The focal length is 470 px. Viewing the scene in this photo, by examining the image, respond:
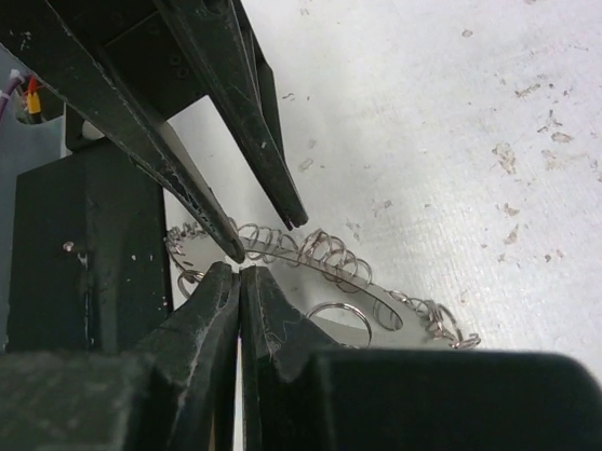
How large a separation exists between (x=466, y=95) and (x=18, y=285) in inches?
13.88

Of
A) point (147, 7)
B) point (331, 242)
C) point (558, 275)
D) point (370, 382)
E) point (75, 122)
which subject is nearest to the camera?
point (370, 382)

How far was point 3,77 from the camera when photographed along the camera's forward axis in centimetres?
44.4

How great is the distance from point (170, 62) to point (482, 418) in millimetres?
172

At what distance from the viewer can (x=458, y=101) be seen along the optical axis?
317mm

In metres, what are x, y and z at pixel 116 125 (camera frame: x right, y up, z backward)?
(-0.060, 0.032, -0.145)

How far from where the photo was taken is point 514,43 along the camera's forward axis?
0.325m

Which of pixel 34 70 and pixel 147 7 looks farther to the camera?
pixel 147 7

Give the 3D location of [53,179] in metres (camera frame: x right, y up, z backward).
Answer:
(-0.208, 0.039, -0.374)

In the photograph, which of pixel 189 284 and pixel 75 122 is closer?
pixel 189 284

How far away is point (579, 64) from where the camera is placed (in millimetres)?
308

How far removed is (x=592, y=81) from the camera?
302 mm

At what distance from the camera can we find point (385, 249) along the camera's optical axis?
0.290 meters

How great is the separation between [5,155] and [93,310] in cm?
19.4

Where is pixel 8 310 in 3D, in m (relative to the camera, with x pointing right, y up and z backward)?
(-0.224, -0.065, -0.336)

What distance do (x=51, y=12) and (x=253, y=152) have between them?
73 millimetres

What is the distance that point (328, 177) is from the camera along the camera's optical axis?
0.318 m

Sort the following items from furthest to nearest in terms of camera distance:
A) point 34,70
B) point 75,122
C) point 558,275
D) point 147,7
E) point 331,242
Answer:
point 75,122 → point 331,242 → point 558,275 → point 147,7 → point 34,70

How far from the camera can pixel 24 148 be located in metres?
0.398

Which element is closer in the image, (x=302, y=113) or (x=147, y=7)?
(x=147, y=7)

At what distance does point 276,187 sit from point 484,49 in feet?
0.787

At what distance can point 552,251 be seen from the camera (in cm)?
26.9

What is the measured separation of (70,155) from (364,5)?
26.9 cm
